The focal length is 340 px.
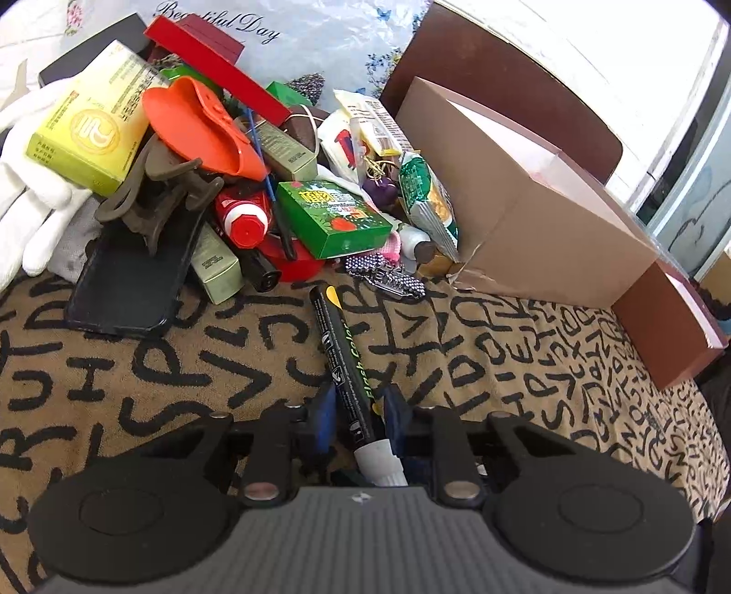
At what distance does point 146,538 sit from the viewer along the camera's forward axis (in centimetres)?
4.0

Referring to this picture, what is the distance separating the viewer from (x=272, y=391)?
0.15 m

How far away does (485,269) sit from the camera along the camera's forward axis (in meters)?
0.27

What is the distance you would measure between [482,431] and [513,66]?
0.51 metres

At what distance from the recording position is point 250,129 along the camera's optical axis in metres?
0.21

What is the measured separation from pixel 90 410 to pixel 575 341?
384 millimetres

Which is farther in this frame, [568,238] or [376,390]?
[568,238]

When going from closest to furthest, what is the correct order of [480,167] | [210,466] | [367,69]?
1. [210,466]
2. [480,167]
3. [367,69]

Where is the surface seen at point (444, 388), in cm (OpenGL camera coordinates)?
(4.9, -4.6, -19.0)

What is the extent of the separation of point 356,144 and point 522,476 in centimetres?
25.6

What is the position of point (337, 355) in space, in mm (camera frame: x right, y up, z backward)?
(-11, -22, -161)

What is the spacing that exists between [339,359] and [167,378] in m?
0.08

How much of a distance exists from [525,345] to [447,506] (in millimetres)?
233

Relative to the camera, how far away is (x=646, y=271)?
1.147 ft

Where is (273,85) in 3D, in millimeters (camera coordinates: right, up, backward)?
(-87, 227, -282)

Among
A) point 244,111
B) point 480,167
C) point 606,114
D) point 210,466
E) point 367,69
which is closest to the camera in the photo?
point 210,466

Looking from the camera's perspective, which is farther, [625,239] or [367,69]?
[367,69]

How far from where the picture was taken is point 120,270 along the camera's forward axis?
0.476ft

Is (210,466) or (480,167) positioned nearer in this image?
(210,466)

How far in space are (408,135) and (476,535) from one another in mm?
391

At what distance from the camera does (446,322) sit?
234 mm

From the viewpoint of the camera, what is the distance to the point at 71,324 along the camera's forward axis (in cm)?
12.5

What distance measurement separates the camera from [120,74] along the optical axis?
0.459 ft
